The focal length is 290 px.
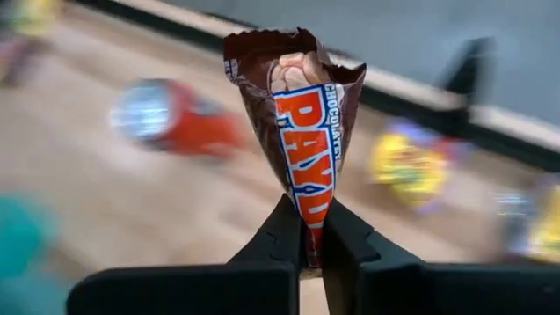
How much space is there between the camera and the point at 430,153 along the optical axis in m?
0.273

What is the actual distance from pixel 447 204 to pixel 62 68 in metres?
0.576

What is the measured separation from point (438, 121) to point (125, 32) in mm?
447

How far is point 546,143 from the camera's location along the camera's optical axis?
9.72 inches

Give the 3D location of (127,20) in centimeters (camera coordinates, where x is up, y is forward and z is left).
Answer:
(20.8, 43.5, 23.3)

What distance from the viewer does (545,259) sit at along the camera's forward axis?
23.9cm

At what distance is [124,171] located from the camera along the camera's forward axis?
393 millimetres

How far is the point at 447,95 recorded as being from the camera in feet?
0.911

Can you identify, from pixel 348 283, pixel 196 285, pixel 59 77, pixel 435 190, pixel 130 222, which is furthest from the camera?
pixel 59 77

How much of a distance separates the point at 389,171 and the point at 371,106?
0.077 m

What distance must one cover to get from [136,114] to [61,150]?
0.282m

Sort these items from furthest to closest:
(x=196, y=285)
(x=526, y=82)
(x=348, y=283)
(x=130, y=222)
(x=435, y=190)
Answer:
(x=130, y=222) > (x=526, y=82) > (x=435, y=190) > (x=348, y=283) > (x=196, y=285)

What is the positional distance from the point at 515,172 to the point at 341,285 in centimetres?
28.3

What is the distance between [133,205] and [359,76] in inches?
14.99

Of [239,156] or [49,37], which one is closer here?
[239,156]

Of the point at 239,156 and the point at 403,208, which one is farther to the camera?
the point at 239,156

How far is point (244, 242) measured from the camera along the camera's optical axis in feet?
1.076

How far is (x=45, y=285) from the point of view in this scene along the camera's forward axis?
39.8 cm

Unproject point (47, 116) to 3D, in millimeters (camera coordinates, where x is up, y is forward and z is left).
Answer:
(64, 453, 366)

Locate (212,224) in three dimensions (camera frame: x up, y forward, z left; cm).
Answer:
(-8.1, 34.3, 8.1)

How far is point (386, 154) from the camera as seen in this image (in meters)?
0.277

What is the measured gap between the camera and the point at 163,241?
359 millimetres
